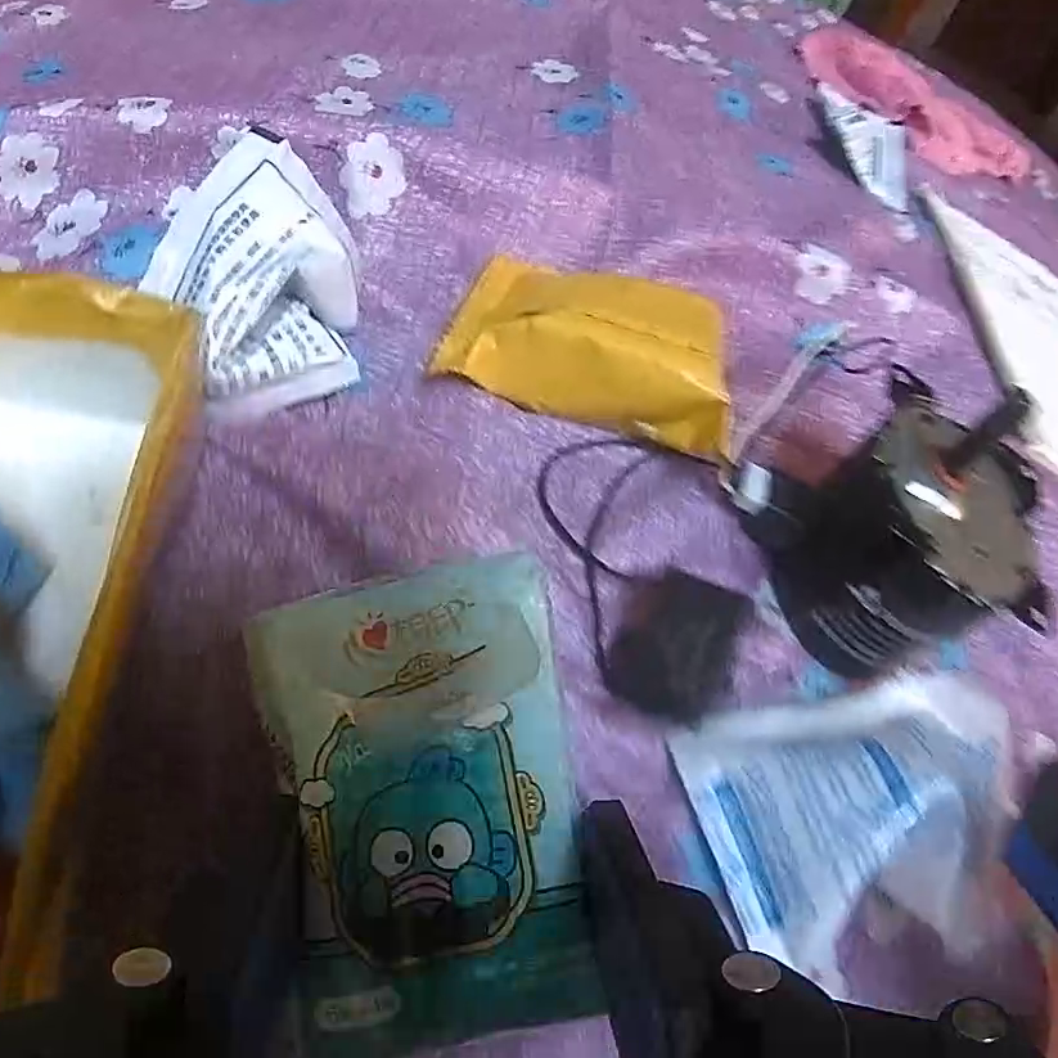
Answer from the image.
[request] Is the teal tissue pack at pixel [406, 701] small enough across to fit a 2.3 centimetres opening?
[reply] no
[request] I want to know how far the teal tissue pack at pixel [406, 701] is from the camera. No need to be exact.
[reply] Roughly 4 inches.
